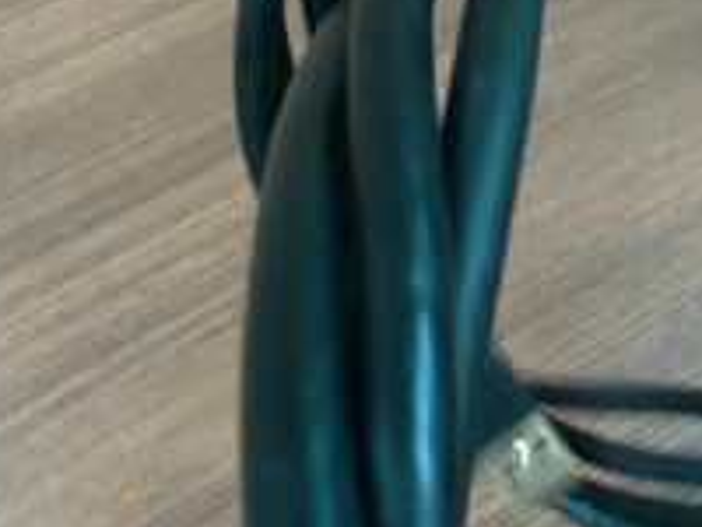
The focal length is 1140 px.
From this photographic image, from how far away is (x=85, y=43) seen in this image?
1.297ft

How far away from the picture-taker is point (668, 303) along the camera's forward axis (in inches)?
13.49

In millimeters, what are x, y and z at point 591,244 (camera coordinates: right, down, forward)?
(75, -6, 354)

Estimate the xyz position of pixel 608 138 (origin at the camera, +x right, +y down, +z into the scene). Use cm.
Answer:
(8.5, -4.1, 37.4)

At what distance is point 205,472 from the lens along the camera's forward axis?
0.317 meters

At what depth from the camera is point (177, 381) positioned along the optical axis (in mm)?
331

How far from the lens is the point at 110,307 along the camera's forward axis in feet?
1.126

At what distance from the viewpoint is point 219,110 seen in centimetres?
38.0

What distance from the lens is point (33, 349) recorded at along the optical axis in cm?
33.7

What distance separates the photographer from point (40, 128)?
0.377 metres

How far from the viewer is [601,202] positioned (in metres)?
0.362

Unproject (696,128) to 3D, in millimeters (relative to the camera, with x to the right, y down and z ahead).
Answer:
(115, -45, 376)
